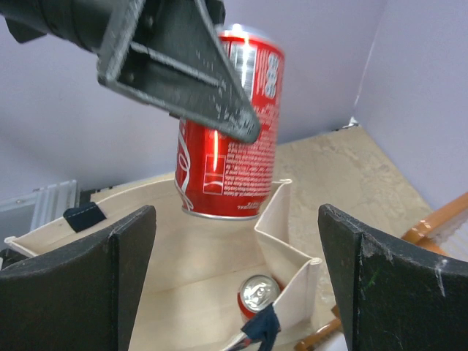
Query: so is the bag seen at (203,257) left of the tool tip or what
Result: Yep.
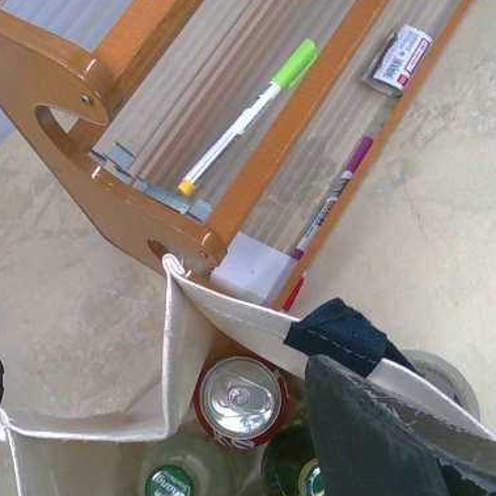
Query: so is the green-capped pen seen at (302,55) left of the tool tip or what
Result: Nope.
